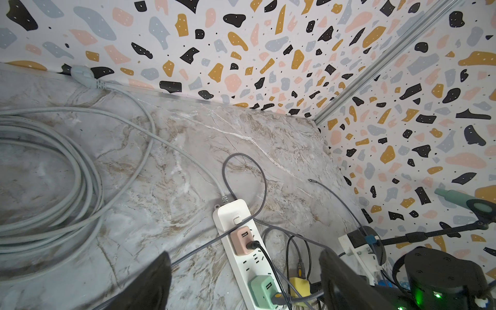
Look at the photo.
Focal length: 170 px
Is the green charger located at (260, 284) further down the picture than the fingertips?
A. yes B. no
A.
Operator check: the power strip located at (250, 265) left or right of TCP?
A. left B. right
B.
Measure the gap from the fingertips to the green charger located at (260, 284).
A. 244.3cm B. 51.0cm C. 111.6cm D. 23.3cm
D.
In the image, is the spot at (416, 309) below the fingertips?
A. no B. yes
B.
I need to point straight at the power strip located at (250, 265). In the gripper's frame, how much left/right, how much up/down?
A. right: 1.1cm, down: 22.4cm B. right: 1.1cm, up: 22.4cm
A.
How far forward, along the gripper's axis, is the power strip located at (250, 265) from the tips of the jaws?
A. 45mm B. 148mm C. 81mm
B.
